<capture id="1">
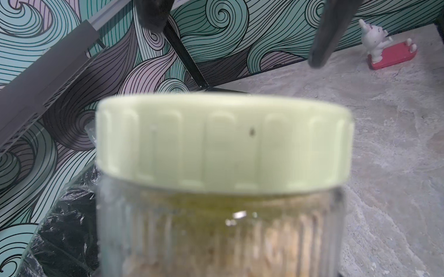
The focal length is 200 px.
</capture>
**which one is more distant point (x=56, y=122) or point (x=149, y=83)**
point (x=149, y=83)

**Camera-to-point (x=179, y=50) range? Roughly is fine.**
roughly 79 centimeters

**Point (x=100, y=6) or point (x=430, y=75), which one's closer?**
point (x=430, y=75)

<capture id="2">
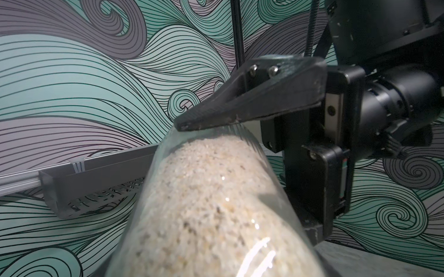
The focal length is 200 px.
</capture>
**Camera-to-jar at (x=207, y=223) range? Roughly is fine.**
roughly 6 centimeters

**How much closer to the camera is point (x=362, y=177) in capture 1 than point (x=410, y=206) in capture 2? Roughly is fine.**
27 centimeters

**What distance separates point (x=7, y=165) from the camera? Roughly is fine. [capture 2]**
roughly 33 centimeters

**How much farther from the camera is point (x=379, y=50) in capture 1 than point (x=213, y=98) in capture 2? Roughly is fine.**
32 centimeters

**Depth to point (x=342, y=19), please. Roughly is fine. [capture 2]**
roughly 17 centimeters

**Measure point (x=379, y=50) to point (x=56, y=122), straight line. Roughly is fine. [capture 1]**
roughly 75 centimeters

